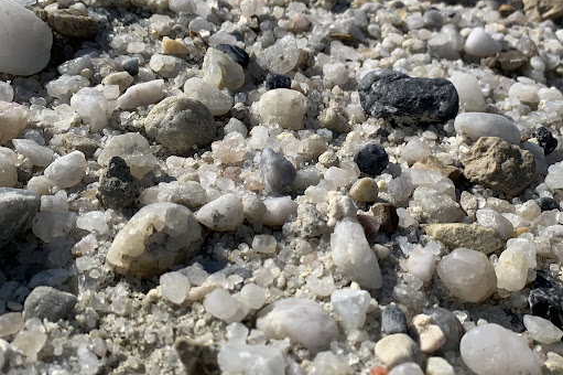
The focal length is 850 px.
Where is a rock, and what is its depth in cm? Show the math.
Pixel: (408, 97)
Edges: (358, 90), (457, 105)
Size in the image = sqrt((457 - 358)**2 + (105 - 90)**2) = 100 px
Real size ~ 3.0 cm
Depth = focal length * real size / size in the image = 850 * 3.0 / 100 = 25.5 cm
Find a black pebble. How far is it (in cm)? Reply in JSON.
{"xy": [556, 303], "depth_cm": 19.8}
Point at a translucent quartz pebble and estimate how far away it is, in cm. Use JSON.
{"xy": [500, 355], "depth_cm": 18.1}
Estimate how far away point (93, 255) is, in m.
0.197
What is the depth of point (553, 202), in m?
0.233
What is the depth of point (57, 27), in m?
0.261
